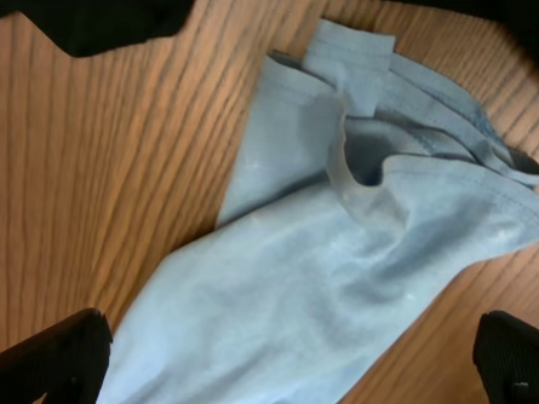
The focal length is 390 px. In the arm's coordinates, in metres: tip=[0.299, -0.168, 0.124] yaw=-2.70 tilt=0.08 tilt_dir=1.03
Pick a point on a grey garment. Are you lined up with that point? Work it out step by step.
Grey garment: at (273, 309)
Where the gripper would land: (308, 149)
Offset right in the image ~ -0.021 m
Offset up in the image ~ -0.113 m
Image right, in the arm's axes = (cos(yaw), sin(yaw)) = (cos(-2.70), sin(-2.70)) = (-0.904, -0.427)
Image up, in the arm's axes = (-sin(yaw), cos(yaw)) = (0.427, -0.904)
Move = offset right * image right + offset up * image up = -0.021 * (-0.904, -0.427) + (-0.113) * (0.427, -0.904) = (-0.029, 0.111) m
Target = tip + move = (0.299, -0.168) + (-0.029, 0.111) = (0.270, -0.057) m
Distance to move = sqrt((-0.029)**2 + 0.111**2) = 0.115 m
Lined up (within 0.02 m)? 0.115 >= 0.02, so no
